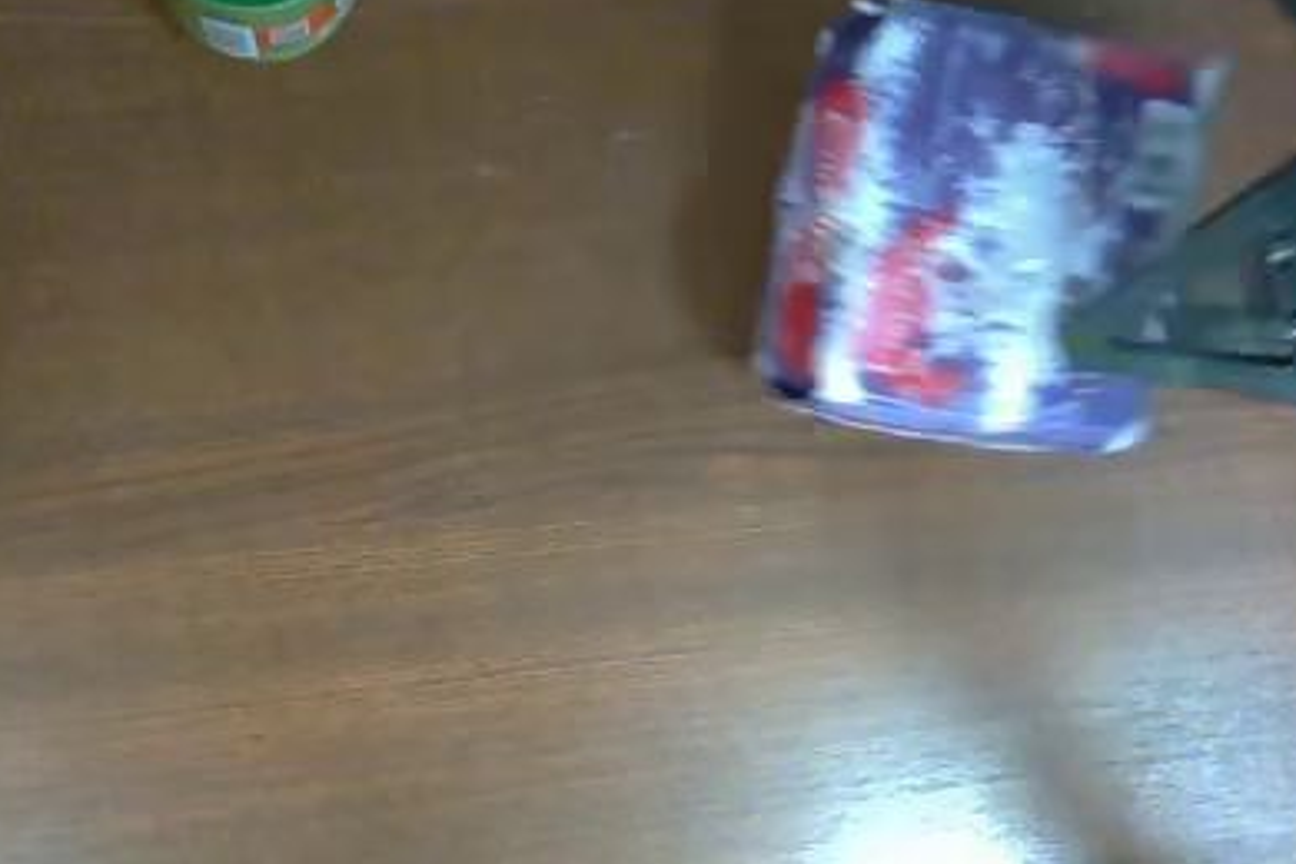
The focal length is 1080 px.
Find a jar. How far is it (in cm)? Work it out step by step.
Pixel: (264, 11)
Edges: (174, 13), (347, 13)
Size in pixels = 347 - 174 = 173 px
Physical size ≈ 5.1 cm
Depth = focal length * physical size / size in pixels = 1080 * 5.1 / 173 = 31.8 cm
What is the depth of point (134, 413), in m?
0.37
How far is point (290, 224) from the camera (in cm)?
36.4
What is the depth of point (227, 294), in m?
0.36
